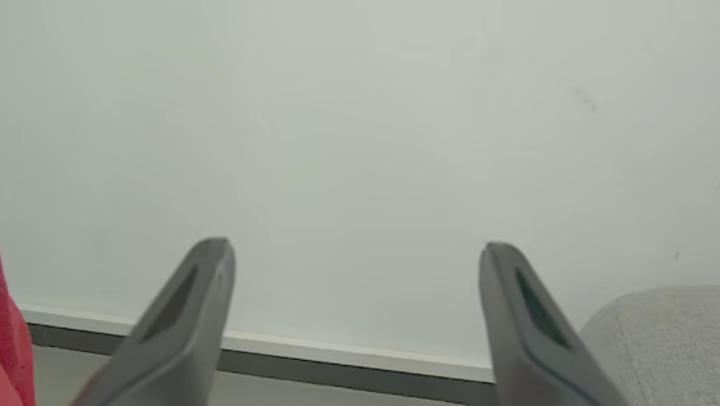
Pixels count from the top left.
viewer distance to point (271, 294) = 86.9 cm
point (675, 302) or point (236, 129) farther away = point (236, 129)
measured depth of point (487, 183) = 75.1 cm
point (240, 157) depth from viewpoint = 80.1 cm
point (651, 222) distance from viewpoint = 73.0 cm
